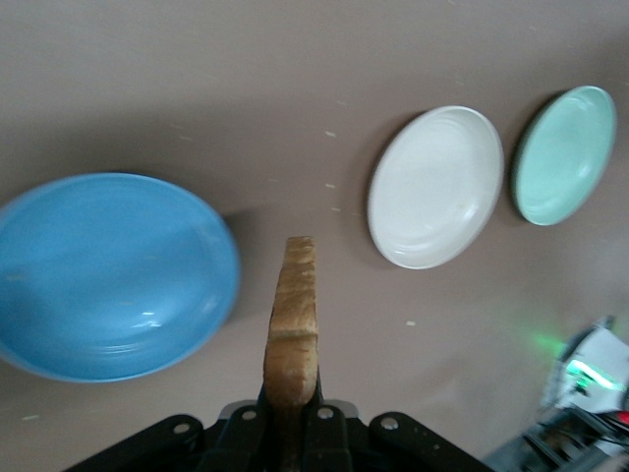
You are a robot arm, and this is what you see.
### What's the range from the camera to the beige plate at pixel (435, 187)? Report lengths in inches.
18.7

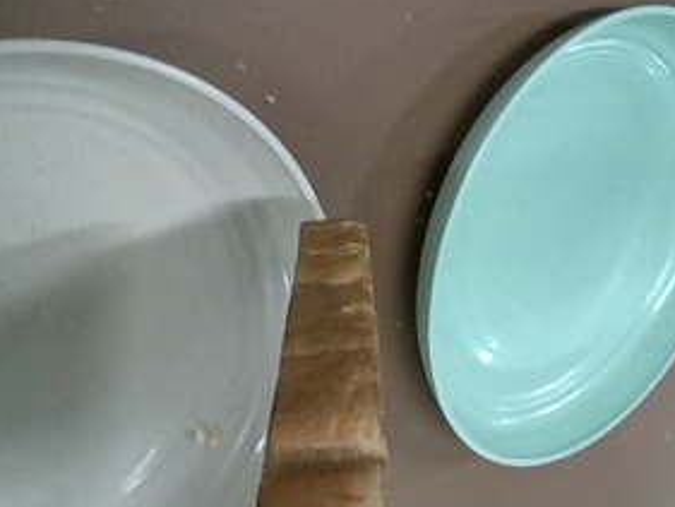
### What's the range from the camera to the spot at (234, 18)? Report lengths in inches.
10.7

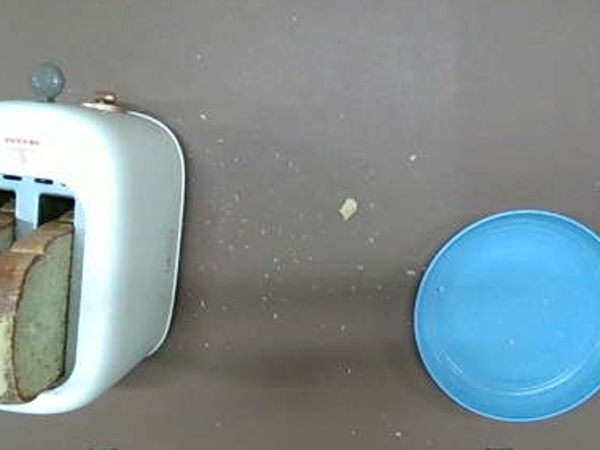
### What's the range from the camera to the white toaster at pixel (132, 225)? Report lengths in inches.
17.8

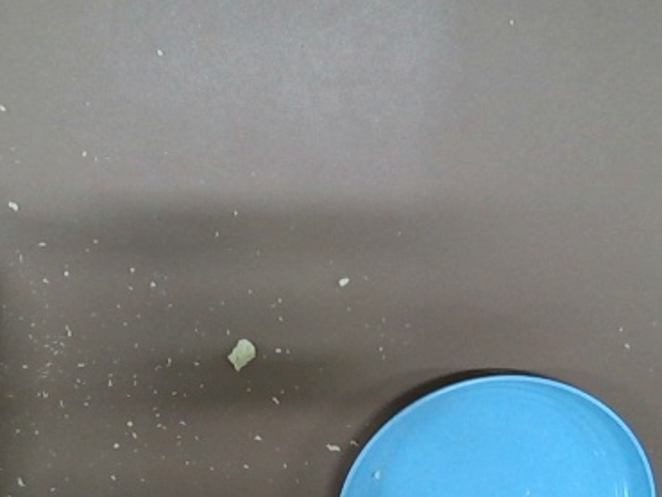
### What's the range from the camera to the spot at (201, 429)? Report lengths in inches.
16.6

